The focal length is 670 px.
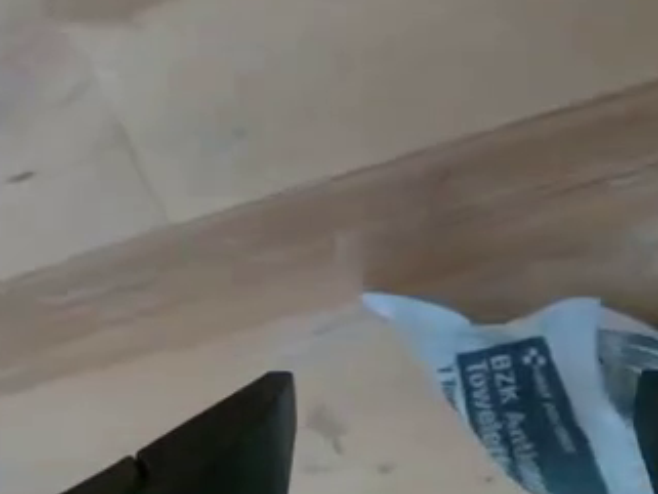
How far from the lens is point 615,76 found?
0.10 m

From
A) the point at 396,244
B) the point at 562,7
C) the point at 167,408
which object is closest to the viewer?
the point at 562,7

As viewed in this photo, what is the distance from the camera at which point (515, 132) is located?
110mm

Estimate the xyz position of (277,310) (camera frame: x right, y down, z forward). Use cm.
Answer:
(-1.0, 1.2, 13.0)

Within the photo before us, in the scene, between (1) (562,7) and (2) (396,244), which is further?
(2) (396,244)

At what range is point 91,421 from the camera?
0.482 ft

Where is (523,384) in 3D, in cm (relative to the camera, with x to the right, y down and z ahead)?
(3.4, 2.4, 11.0)

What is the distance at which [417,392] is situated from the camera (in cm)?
13.6

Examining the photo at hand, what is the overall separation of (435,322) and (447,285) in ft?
0.05

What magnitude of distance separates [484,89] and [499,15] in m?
0.01

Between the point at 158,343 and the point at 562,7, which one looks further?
the point at 158,343

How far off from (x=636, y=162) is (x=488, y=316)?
0.04 metres

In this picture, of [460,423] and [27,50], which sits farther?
[460,423]

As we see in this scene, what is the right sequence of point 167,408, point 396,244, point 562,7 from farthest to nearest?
1. point 167,408
2. point 396,244
3. point 562,7

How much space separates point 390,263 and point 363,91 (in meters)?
0.03

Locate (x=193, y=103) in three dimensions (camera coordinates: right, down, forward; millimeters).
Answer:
(-22, -23, 113)

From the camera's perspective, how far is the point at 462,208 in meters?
0.12

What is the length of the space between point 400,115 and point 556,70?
2.6cm

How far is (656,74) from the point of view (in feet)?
0.34

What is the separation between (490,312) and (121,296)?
71mm

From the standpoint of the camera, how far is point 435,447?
0.14 metres

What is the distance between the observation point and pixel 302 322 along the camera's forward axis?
13.1 cm

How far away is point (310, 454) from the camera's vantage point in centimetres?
14.6
